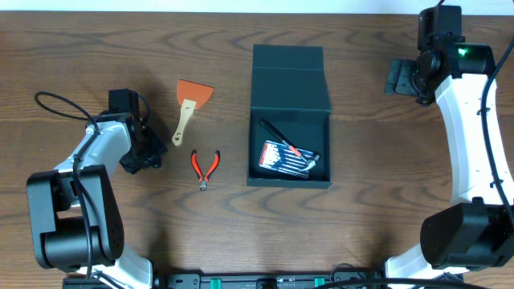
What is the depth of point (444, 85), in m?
0.507
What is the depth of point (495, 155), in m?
0.449
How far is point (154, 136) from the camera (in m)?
0.839
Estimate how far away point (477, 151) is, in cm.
45.2
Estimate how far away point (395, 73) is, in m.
0.718
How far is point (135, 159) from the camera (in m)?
0.803
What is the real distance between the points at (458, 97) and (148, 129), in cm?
62.9
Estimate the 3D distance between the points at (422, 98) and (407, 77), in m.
0.048
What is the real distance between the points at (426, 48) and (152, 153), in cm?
58.9
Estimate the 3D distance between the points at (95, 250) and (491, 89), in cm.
55.2
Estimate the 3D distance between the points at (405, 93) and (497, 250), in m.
0.326
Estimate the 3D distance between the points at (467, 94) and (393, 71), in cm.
25.0
